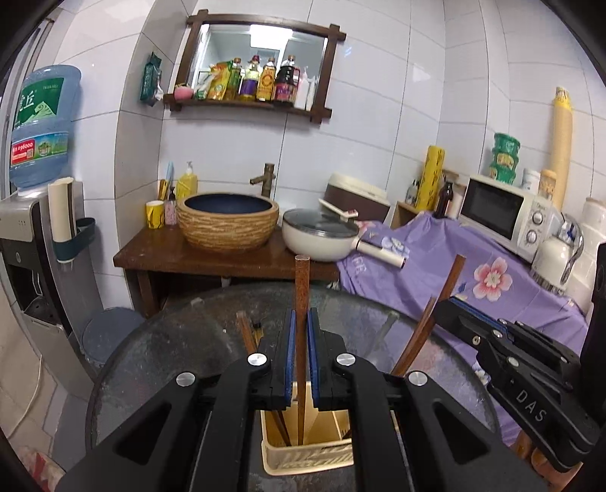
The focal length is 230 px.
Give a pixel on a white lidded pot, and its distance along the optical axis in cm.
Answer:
[322,238], 73.8 cm

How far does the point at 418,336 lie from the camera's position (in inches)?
7.66

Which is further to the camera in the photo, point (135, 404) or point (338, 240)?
point (338, 240)

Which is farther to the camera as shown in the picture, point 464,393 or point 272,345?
point 464,393

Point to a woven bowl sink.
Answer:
(227, 220)

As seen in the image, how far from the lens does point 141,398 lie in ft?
0.83

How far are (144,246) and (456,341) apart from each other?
1.11 meters

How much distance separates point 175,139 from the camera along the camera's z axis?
86.4cm

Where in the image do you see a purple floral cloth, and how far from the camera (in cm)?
[474,273], 69.7 cm

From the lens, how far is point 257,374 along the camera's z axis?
0.07 metres

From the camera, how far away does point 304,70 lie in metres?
0.82

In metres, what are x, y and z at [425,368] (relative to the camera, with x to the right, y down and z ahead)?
(0.269, 0.248, 0.412)

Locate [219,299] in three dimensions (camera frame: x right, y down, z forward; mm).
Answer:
(-206, 110, 542)

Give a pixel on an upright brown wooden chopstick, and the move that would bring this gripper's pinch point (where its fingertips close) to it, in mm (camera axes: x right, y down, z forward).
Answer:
[302,276], offset (0, -24, -13)

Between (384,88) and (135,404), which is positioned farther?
(384,88)

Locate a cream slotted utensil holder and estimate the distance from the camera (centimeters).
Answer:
(307, 454), 15.2 centimeters

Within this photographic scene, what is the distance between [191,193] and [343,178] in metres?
0.67

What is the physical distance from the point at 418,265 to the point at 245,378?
85.3cm

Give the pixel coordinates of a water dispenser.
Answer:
[30, 235]

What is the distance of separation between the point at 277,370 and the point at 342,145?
1.15 metres

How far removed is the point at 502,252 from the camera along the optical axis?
627 millimetres

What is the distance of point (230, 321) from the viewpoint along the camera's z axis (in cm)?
48.0

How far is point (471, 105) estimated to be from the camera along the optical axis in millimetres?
792
